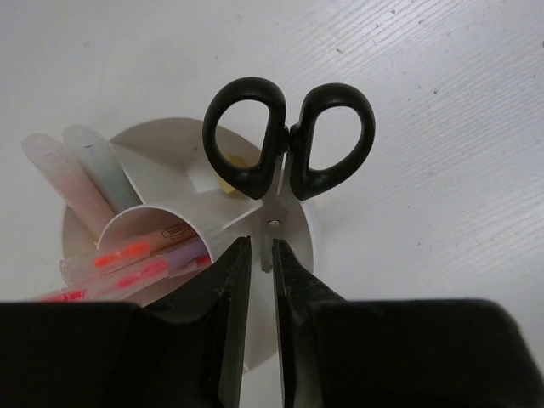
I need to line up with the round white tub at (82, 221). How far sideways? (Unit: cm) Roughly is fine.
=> Left by 10 cm.
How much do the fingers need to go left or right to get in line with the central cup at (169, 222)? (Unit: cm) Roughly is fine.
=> Left by 5 cm.
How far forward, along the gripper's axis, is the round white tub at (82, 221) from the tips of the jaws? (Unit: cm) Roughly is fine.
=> 3 cm.
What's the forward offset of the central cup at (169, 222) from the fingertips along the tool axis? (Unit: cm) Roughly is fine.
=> 2 cm.
